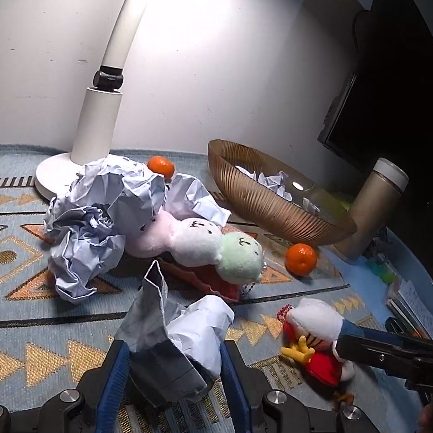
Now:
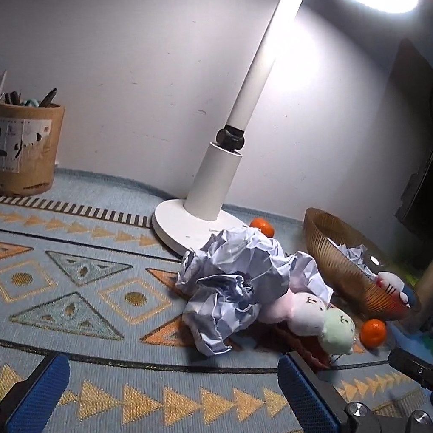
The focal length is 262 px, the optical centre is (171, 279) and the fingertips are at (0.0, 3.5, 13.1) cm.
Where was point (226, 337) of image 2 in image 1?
[92, 278]
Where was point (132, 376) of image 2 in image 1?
out of view
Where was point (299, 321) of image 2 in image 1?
[182, 249]
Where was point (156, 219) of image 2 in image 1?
[36, 175]
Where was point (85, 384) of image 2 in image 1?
out of view
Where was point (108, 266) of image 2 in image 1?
out of view
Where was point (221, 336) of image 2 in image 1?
[79, 277]
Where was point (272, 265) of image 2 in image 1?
[125, 187]
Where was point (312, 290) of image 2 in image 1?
[200, 214]
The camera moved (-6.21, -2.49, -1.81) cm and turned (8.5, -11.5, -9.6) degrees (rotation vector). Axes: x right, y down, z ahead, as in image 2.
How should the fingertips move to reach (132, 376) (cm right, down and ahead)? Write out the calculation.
Same point in image 1: out of view, so can't triangulate
Depth ~ 16.6 cm
Right of the camera ~ -2.6 cm
Down from the camera ~ 6.5 cm
Offset = (right, down, depth) - fingertips = (-2.6, 6.5, 16.6) - (0.0, 3.5, 13.1) = (-2.6, 3.0, 3.5) cm
Between the fingers? no
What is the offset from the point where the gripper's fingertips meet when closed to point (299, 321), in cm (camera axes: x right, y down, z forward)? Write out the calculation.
Same point in image 1: (182, 249)
Lens distortion: too large to triangulate
Depth ~ 20.1 cm
Right of the camera ~ 10.8 cm
Down from the camera ~ 3.5 cm
Offset = (right, down, depth) - fingertips = (10.8, 3.5, 20.1) - (0.0, 3.5, 13.1) = (10.8, 0.0, 7.0) cm
Between the fingers? no
